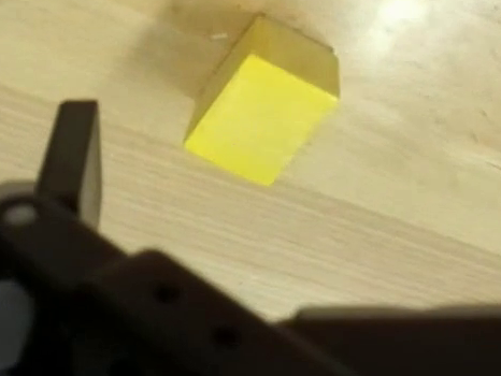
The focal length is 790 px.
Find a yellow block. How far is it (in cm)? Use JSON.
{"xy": [271, 91], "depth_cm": 23.6}
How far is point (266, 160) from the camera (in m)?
0.25
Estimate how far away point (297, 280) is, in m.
0.33
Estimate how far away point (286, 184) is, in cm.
30.0
